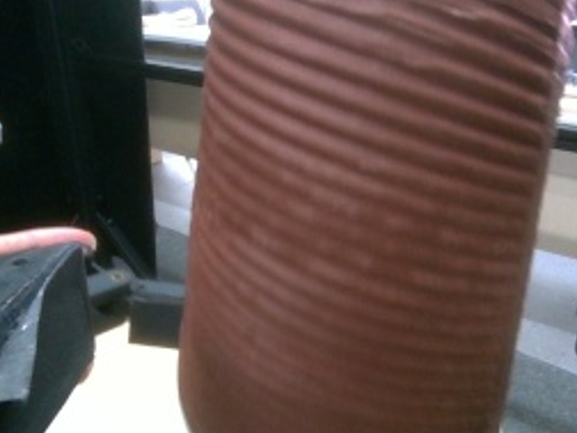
How far is pixel (95,150) from me, looking through this camera? Answer in millimetres. Answer in JSON.
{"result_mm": 1230}
Roughly how far is pixel (12,74) from pixel (136,90) in the actual scene? Answer in millimetres. Answer in JSON.
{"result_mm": 288}
What is the depth value of pixel (136,90)? Answer in millimetres. Answer in JSON.
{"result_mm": 1120}
Camera-to-pixel (149,301) range? Answer in millimetres. Answer in JSON.
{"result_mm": 185}
how far away is pixel (90,12) from the camera in this shot
Answer in millimetres. Answer in JSON.
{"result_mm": 1095}
What's the distance to pixel (26,46) from the camera position? Answer in millimetres. Answer in JSON.
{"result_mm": 1125}
